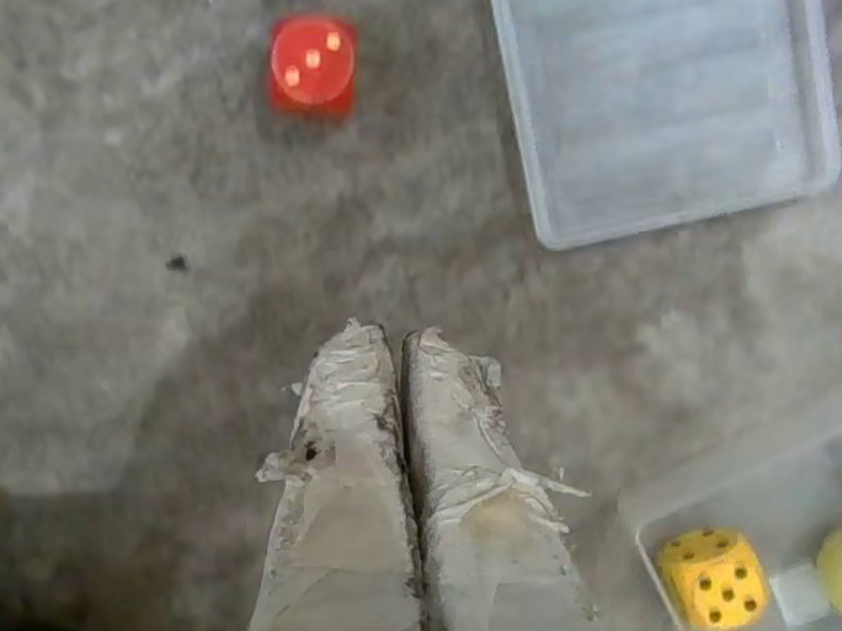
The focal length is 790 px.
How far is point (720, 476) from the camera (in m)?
0.457
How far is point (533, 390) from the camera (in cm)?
51.1
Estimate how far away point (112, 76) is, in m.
0.498
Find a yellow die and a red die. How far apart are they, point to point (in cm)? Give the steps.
Yellow die: pixel (709, 566), depth: about 47.3 cm
Red die: pixel (309, 46), depth: about 43.7 cm
Gap in the image plane: about 38.2 cm
Depth gap = 47.3 - 43.7 = 3.6 cm
Total distance = sqrt(gap in the image plane^2 + depth gap^2) = sqrt(38.2^2 + 3.6^2) = 38.4 cm
